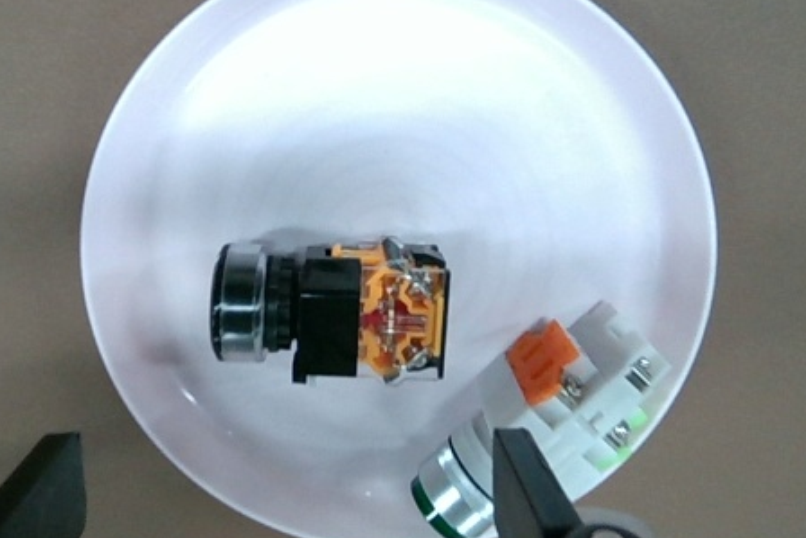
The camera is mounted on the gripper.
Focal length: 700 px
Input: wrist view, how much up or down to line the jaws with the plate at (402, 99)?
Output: Up by 8.1 centimeters
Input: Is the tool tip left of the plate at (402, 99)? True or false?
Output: True
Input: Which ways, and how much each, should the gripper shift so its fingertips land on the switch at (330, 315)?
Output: Right by 1.0 centimeters, up by 2.1 centimeters and forward by 3.4 centimeters
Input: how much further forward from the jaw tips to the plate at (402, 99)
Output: Roughly 5.6 centimeters
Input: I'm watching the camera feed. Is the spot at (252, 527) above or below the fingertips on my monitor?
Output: Below
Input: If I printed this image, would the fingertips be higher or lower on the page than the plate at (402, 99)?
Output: Lower
